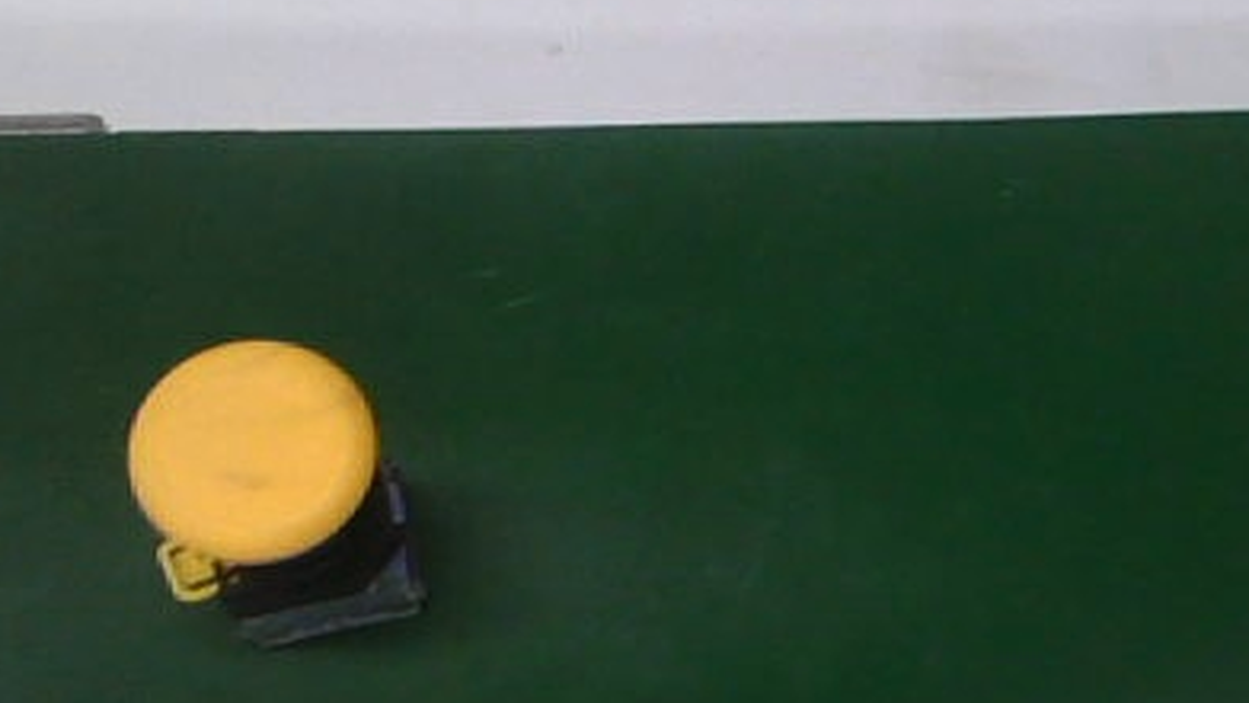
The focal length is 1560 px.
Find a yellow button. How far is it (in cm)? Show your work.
Position in the image: (253, 442)
Endpoints: (129, 453), (378, 453)
Span in pixels = 378 − 129 = 249 px
True span ≈ 4.1 cm
Distance = focal length × true span ÷ span in pixels = 1560 × 4.1 ÷ 249 = 25.7 cm
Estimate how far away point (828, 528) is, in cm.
33.4
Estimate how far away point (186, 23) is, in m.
0.431
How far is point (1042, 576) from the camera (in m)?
0.335
